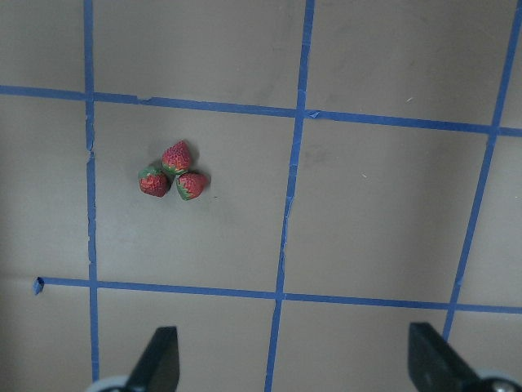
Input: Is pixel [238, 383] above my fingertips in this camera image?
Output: No.
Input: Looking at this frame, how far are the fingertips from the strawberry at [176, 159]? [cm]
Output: The gap is 31 centimeters.
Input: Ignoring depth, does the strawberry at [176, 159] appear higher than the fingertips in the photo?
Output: Yes.
